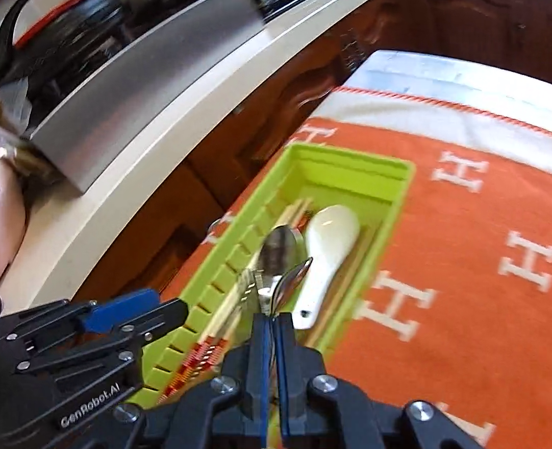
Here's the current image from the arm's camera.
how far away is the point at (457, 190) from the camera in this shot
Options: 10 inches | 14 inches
10 inches
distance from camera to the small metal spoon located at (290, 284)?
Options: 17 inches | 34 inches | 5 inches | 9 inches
9 inches
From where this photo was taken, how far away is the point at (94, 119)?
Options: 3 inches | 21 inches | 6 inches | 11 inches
11 inches
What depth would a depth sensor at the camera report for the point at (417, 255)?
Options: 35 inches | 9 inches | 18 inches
9 inches
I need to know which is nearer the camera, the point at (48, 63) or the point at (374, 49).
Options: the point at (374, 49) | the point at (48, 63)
the point at (48, 63)
